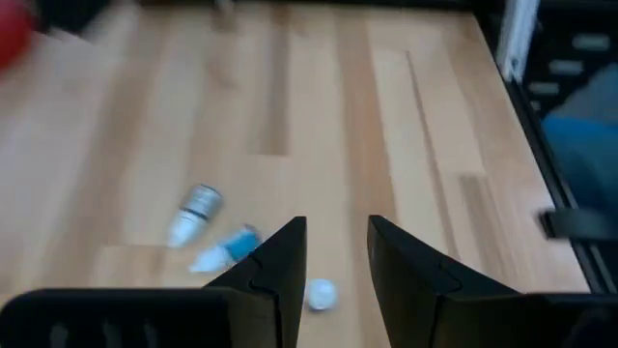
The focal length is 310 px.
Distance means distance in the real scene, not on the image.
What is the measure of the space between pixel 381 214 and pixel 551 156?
0.584ft

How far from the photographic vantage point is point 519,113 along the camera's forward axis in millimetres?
313

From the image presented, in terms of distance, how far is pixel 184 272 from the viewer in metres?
0.220

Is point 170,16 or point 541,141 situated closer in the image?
point 541,141

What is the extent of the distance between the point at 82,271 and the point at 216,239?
3.64 inches

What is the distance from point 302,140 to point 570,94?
1.556ft

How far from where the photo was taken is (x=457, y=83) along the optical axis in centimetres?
32.6

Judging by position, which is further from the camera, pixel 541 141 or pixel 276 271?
pixel 541 141

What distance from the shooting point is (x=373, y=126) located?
29.2cm

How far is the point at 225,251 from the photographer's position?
0.212 meters

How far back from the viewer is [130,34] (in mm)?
330

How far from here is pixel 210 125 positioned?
0.281 meters

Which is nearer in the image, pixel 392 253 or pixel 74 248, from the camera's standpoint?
pixel 392 253

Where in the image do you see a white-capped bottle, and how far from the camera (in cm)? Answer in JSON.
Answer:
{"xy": [321, 292], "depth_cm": 18.3}

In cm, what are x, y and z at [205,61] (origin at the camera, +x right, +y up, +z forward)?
(-10.8, 11.8, 31.8)

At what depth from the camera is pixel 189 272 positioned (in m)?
0.220

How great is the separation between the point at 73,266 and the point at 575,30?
0.593m

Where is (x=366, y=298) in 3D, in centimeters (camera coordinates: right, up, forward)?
(3.9, -8.5, 22.0)
